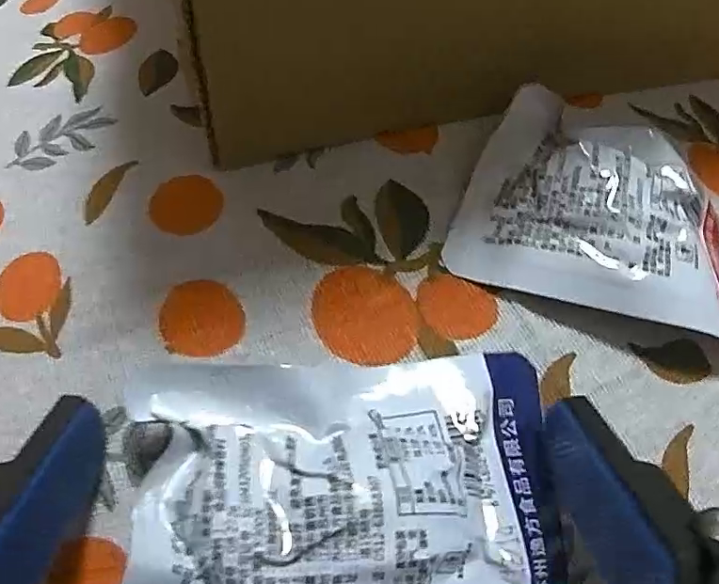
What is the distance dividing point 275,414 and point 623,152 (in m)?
0.11

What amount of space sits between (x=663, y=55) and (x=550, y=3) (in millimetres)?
67

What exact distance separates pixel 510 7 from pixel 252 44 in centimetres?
6.9

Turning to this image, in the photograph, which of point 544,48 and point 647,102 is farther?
point 647,102

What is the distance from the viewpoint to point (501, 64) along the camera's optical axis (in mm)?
154

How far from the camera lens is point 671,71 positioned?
184 millimetres

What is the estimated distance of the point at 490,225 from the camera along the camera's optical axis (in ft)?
0.47

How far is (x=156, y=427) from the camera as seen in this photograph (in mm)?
98

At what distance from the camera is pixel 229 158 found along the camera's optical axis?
151 mm

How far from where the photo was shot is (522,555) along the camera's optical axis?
9.8cm

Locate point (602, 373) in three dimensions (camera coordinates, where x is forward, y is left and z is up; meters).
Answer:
(0.127, -0.057, -0.020)

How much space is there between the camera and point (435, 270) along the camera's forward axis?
0.461 feet

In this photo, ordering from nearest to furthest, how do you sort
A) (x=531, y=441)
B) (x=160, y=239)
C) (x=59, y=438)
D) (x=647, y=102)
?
(x=59, y=438)
(x=531, y=441)
(x=160, y=239)
(x=647, y=102)

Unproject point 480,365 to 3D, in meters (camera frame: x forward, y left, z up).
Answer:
(0.122, -0.026, -0.016)

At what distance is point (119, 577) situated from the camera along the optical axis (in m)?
0.10

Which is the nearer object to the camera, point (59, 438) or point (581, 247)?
point (59, 438)

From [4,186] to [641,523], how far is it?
0.18 meters

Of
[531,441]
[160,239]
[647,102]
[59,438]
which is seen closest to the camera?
[59,438]

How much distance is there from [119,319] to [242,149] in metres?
0.06

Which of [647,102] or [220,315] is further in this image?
[647,102]

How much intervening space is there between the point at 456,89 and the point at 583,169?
45 mm

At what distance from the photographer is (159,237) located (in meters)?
0.14

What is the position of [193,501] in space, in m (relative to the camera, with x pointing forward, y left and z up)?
(0.090, 0.027, -0.036)
